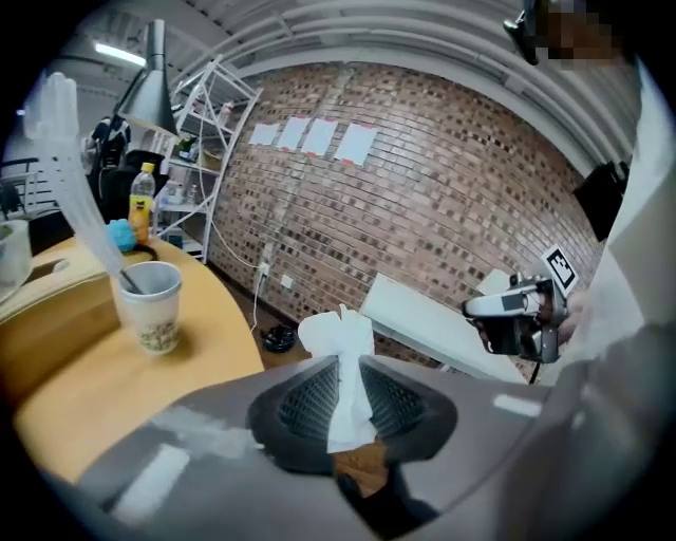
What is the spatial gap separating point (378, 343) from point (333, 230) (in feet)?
2.916

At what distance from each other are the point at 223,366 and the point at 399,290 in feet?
2.694

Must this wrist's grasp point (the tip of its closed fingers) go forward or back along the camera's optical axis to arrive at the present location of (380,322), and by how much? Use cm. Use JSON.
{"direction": "forward", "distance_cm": 35.9}

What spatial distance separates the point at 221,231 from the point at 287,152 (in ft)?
3.421

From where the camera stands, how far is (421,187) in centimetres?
86.1

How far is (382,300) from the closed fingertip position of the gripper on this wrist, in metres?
0.503

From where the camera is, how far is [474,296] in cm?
88.4

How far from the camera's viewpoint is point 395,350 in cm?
109.5

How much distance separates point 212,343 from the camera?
17.8cm

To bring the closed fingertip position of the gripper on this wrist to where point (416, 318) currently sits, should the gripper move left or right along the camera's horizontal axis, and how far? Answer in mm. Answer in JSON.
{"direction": "right", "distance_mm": 267}

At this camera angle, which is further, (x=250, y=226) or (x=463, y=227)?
(x=250, y=226)

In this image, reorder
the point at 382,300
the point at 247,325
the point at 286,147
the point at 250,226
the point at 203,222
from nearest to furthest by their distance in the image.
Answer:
the point at 247,325, the point at 382,300, the point at 286,147, the point at 250,226, the point at 203,222

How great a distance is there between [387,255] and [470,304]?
2.801 ft

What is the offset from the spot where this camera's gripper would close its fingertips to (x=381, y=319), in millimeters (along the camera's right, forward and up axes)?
(108, 356, -78)

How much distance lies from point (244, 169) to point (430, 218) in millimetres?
1625

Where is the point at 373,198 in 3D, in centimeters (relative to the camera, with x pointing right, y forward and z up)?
(19.3, 95.8, 50.6)

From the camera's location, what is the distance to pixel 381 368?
94mm

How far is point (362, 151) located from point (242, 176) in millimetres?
1124

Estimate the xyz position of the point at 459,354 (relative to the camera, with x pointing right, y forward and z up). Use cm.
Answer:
(38.2, 42.5, -25.6)

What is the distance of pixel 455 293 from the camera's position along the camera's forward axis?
92.0 centimetres

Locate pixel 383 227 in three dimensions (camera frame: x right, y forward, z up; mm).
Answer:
(259, 978, 312)

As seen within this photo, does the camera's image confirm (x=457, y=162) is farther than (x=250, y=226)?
No

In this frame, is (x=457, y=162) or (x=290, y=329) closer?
(x=457, y=162)

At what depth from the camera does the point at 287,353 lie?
3.516 feet

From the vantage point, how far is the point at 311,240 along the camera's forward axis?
1.133 meters

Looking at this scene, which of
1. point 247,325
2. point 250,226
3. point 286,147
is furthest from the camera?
point 250,226

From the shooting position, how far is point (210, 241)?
147.0cm
